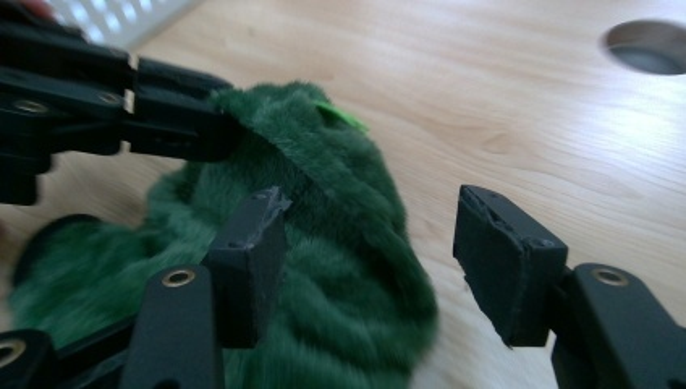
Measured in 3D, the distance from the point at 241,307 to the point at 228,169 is 3.7 inches.
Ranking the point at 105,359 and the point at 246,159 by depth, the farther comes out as the point at 246,159.
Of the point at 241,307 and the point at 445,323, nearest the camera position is the point at 241,307.
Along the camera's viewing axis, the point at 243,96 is 5.4 inches out.
